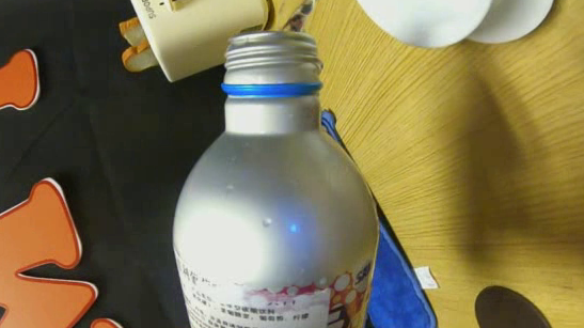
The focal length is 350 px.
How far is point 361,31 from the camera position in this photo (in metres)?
0.267

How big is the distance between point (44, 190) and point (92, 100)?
0.581 ft

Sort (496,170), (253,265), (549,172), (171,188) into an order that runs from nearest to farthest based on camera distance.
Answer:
(253,265) → (549,172) → (496,170) → (171,188)

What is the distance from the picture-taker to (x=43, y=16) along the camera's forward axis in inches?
15.93

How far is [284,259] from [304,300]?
1.5 cm

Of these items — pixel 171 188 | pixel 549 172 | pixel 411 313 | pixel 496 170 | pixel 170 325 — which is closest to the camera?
pixel 549 172

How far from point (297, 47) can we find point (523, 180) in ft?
0.543

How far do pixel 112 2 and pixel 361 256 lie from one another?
58.5cm

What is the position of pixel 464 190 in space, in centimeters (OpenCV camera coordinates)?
(12.7, 1.9, 22.7)

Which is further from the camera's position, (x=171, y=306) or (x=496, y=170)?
(x=171, y=306)

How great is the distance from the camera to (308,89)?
9.2 cm

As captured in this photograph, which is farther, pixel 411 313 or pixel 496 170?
pixel 411 313

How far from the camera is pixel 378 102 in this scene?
0.963ft

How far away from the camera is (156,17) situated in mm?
355

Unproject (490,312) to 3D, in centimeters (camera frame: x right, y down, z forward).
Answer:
(17.0, 13.5, 22.6)

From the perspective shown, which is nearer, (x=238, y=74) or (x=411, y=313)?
(x=238, y=74)

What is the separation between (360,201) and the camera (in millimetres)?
92

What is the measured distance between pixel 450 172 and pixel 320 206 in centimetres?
19.0

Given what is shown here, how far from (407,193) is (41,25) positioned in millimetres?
604

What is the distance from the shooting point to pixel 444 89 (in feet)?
0.688

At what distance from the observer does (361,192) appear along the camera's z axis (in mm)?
95

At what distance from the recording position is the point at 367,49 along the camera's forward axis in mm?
272

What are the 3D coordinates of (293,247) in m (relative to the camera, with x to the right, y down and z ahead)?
(0.000, 0.022, 0.078)
